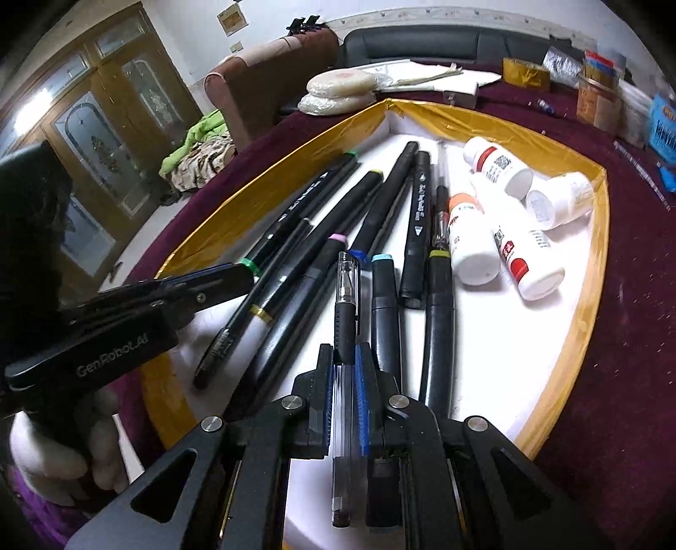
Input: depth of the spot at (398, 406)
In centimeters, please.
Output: 7.5
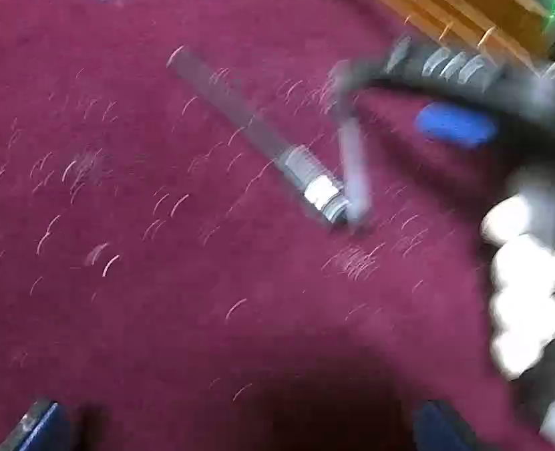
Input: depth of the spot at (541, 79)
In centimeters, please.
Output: 12.5
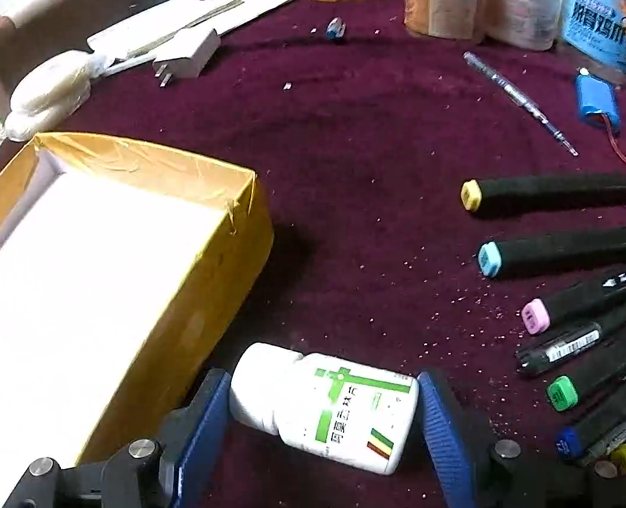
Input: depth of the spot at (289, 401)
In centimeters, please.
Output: 10.1
